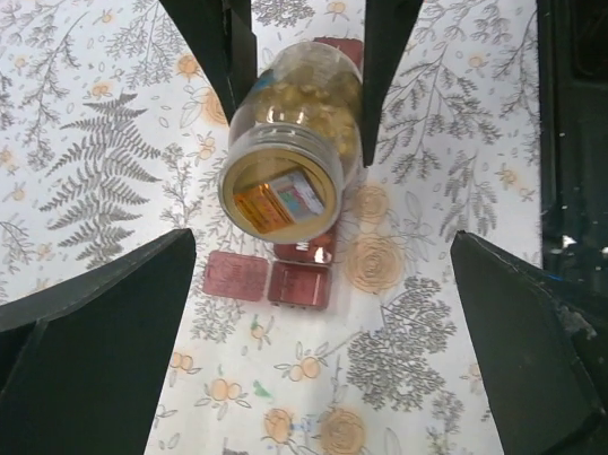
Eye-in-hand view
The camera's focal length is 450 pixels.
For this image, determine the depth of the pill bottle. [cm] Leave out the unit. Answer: 14.3
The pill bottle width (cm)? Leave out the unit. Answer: 5.3
